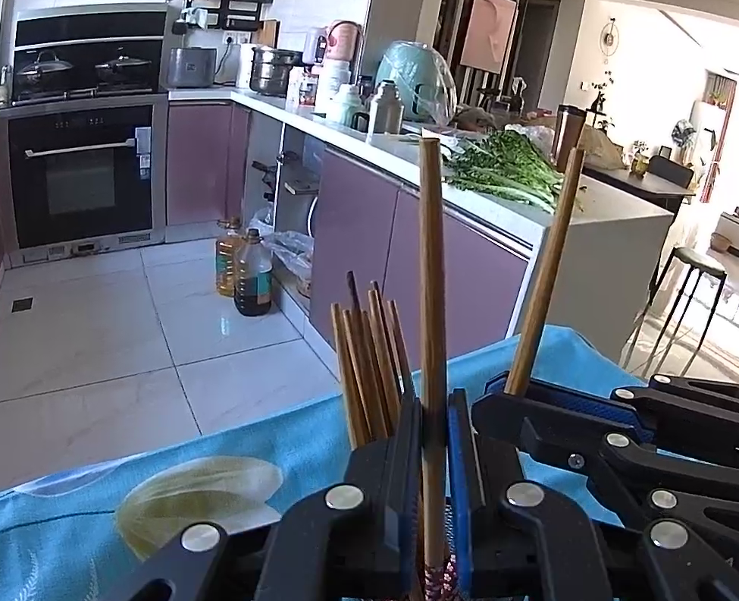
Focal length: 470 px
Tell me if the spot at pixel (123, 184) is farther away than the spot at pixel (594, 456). yep
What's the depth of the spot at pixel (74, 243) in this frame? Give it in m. 1.99 meters
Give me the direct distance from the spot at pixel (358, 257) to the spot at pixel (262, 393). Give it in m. 0.56 meters
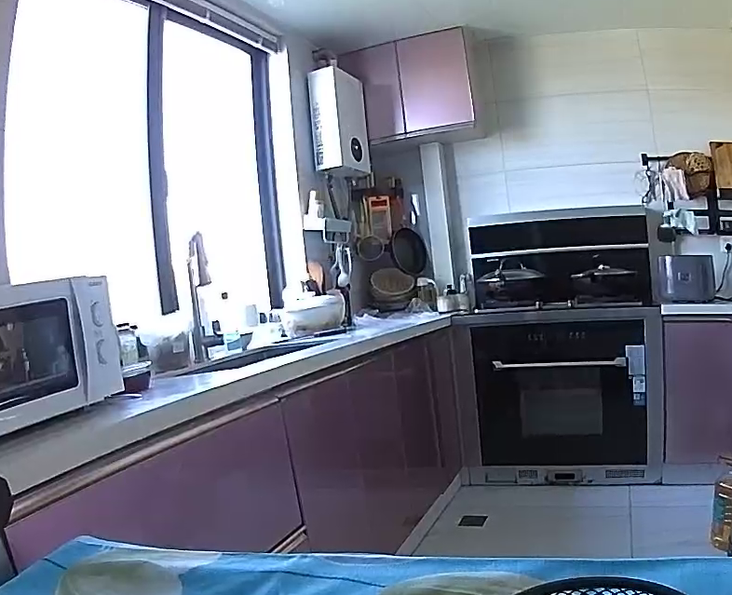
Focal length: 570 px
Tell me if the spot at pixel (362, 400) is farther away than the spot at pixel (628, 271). nope
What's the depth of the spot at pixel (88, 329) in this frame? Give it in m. 0.98 meters
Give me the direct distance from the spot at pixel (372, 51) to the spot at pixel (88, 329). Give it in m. 2.39 meters
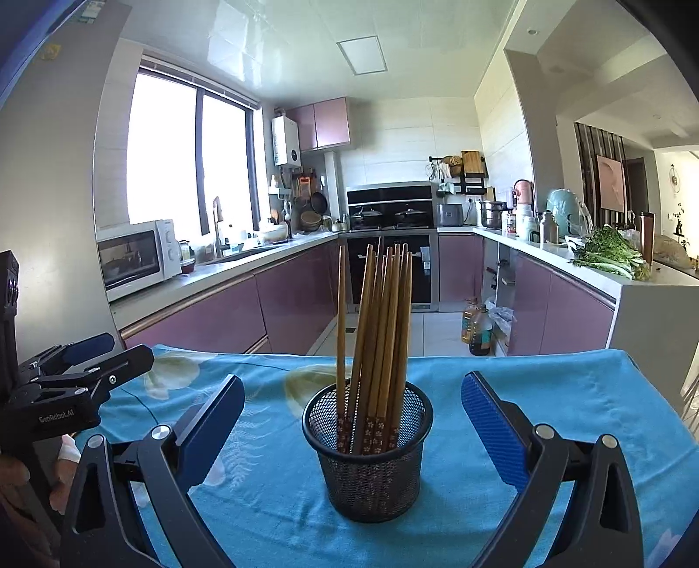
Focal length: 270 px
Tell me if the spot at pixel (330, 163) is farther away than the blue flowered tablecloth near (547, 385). yep
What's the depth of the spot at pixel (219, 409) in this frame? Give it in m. 0.08 meters
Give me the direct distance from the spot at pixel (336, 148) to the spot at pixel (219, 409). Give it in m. 2.96 meters
